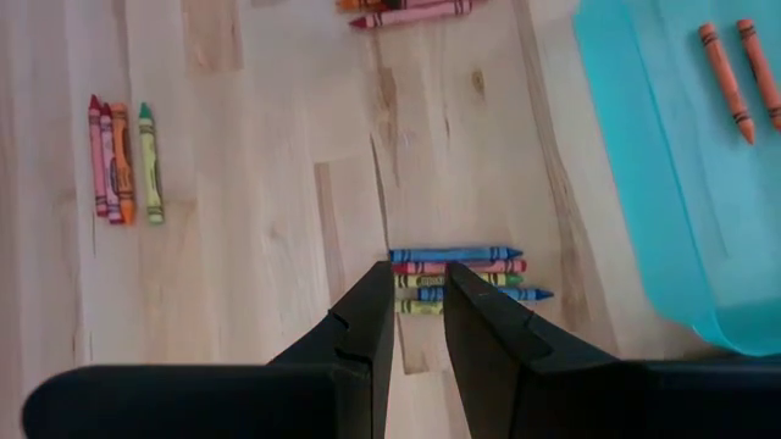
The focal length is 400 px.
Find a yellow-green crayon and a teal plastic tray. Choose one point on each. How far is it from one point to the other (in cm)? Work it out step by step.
Yellow-green crayon: at (155, 215), depth ≈ 28.2 cm
Teal plastic tray: at (698, 181), depth ≈ 27.7 cm
Gap across the image ≈ 38.6 cm
Depth gap = 28.2 − 27.7 = 0.5 cm
Distance = √(gap across the image² + depth gap²) = √(38.6² + 0.5²) = 38.6 cm
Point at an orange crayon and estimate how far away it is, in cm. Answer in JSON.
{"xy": [716, 55], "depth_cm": 27.8}
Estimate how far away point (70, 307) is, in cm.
27.9
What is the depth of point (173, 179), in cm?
28.8
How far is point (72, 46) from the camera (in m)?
0.301
